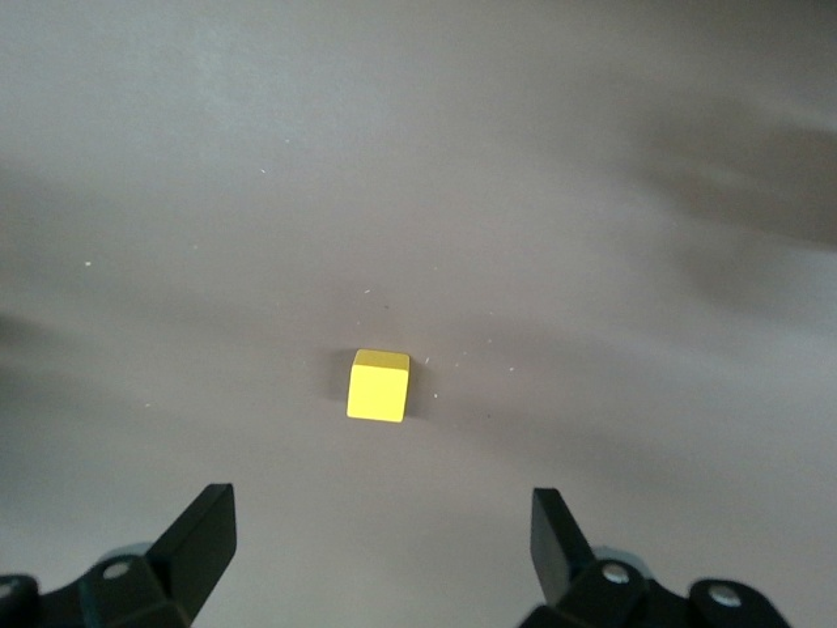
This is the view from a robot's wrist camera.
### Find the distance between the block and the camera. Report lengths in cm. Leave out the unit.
44.3

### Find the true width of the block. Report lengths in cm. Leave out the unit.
5.3

